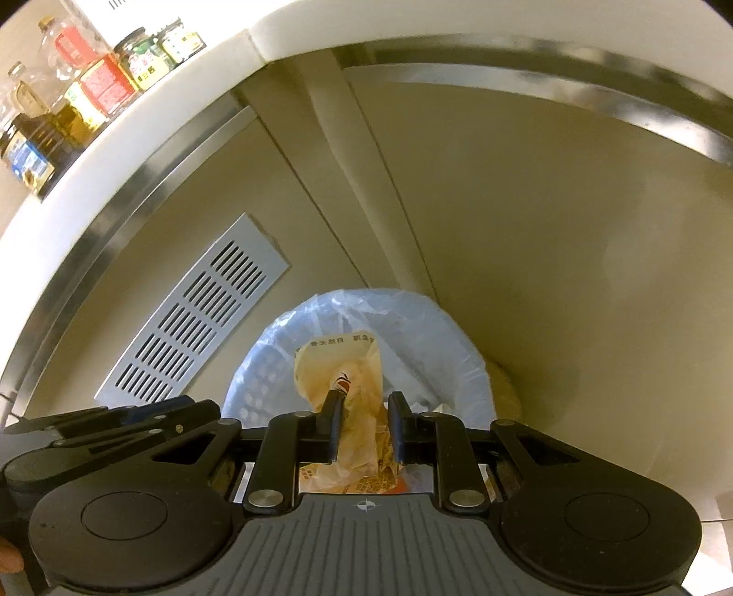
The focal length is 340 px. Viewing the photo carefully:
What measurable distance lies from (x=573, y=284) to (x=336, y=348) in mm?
166

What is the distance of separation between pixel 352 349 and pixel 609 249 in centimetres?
15.0

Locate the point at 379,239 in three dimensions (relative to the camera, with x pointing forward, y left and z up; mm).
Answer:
(408, -20, 96)

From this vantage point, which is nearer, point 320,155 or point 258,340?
point 320,155

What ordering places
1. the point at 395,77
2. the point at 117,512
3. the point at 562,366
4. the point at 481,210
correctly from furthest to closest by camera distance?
the point at 562,366
the point at 481,210
the point at 395,77
the point at 117,512

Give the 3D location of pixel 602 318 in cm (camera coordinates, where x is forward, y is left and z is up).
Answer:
(19.6, -16.6, 0.0)

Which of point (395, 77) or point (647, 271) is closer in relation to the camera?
point (647, 271)

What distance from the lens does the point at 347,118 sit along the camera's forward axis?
0.241m

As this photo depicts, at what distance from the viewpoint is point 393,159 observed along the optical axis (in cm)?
25.1

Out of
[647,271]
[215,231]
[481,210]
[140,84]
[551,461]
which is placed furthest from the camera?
[140,84]

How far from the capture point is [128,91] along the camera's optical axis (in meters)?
0.364

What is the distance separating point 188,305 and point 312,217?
148 mm

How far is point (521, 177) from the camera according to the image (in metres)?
0.167

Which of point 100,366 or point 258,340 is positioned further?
point 258,340

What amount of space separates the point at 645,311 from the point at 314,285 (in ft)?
1.042

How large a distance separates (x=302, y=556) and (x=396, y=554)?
1.5 cm

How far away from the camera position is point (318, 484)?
120 mm

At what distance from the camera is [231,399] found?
314 millimetres

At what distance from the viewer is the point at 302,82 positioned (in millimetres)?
232

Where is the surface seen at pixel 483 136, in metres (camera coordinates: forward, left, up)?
(0.163, -0.067, 0.101)

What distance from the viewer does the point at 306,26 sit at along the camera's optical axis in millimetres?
143

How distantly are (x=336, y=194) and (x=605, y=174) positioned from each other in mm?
266

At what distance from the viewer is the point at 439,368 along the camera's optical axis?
305 millimetres
